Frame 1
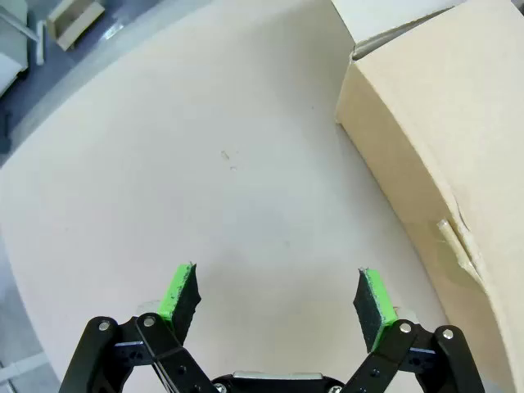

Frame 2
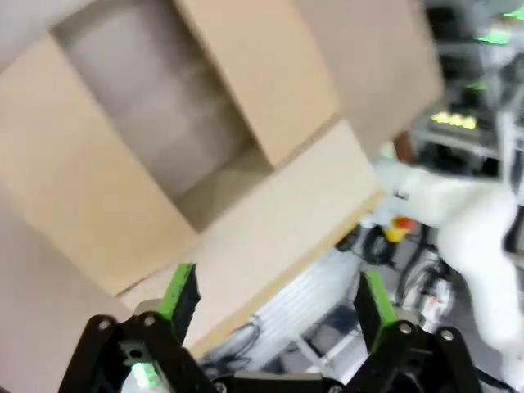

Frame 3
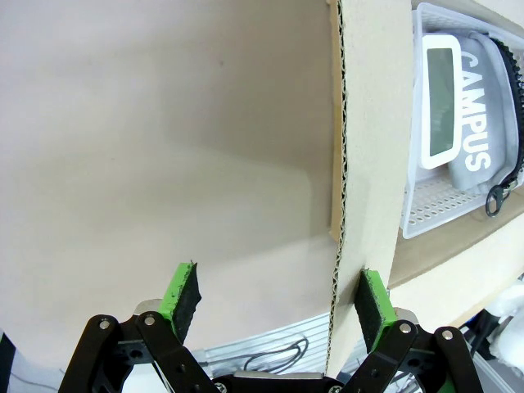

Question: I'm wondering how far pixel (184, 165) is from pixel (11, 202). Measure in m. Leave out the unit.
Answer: 0.174

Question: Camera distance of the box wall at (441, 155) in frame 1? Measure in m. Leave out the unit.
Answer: 0.128

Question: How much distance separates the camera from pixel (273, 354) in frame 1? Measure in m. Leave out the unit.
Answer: 0.228

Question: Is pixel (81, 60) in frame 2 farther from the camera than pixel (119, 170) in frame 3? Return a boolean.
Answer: true

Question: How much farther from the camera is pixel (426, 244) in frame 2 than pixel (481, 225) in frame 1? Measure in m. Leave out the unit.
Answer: 0.724

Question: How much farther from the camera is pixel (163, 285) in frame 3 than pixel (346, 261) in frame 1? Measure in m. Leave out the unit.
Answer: 0.068

